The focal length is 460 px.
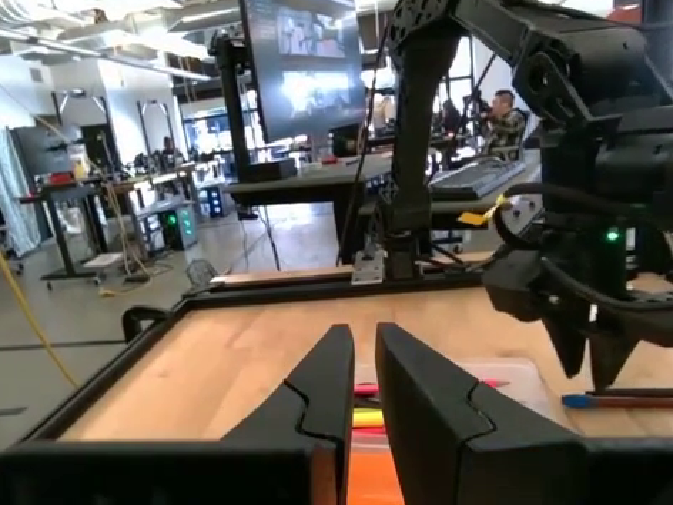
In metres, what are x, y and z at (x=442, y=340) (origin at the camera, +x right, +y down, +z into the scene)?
(0.129, 0.108, 0.571)

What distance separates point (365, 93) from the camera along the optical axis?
175.9 centimetres

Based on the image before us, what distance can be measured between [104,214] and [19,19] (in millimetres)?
2042

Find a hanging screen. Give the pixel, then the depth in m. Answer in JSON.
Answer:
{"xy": [300, 60], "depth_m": 1.331}

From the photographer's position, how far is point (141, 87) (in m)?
4.97

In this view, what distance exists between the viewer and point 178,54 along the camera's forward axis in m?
4.94

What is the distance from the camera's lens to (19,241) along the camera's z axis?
4.61 m

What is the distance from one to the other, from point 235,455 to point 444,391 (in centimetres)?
4.4

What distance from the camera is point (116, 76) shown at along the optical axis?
4850mm

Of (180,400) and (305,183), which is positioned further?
(305,183)

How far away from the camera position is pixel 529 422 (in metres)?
0.06

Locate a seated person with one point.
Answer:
[506, 117]

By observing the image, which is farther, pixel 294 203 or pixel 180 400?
pixel 294 203

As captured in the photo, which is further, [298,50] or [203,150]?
[203,150]

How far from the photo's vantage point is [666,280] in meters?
0.66

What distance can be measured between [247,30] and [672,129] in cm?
104.3

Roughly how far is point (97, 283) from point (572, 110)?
174.70 inches

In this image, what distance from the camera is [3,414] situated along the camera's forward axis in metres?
2.15

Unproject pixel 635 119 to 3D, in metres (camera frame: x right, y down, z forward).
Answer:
(0.187, -0.084, 0.296)
